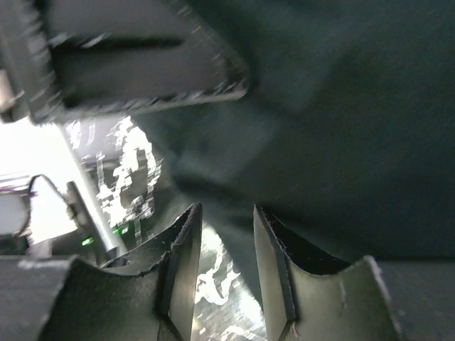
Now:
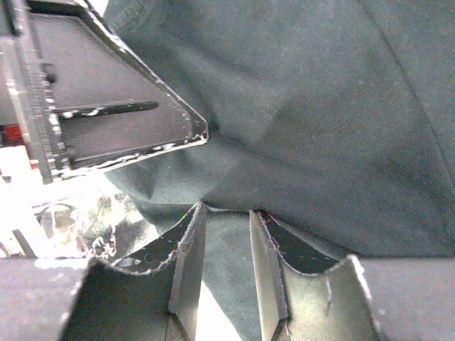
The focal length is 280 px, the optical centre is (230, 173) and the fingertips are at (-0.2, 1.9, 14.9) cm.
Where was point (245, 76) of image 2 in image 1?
[297, 7]
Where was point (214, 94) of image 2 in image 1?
[254, 35]
